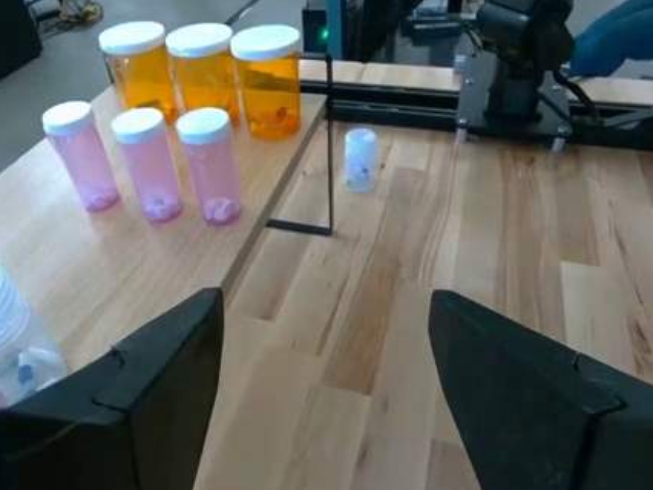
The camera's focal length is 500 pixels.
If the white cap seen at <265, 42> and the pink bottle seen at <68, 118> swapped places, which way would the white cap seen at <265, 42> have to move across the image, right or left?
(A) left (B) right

A

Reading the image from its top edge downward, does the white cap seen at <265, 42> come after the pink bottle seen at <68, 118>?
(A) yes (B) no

B

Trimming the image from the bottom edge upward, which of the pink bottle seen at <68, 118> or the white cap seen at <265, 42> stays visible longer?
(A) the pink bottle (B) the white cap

B

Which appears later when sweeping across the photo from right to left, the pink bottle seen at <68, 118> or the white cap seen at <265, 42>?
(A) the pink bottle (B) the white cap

A

